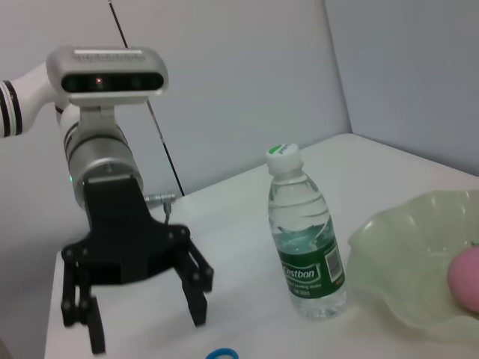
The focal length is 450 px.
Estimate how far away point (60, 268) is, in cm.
72.1
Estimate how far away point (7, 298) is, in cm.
80.1
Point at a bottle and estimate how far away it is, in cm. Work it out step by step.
Position in the image: (307, 239)
Edge pixels: (278, 145), (327, 317)
Apparent size = √((327 - 278)² + (317 - 145)²) = 179 px
Actual size ≈ 18.0 cm
Distance = focal length · actual size / apparent size = 450 · 18.0 / 179 = 45.3 cm
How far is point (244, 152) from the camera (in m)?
0.878
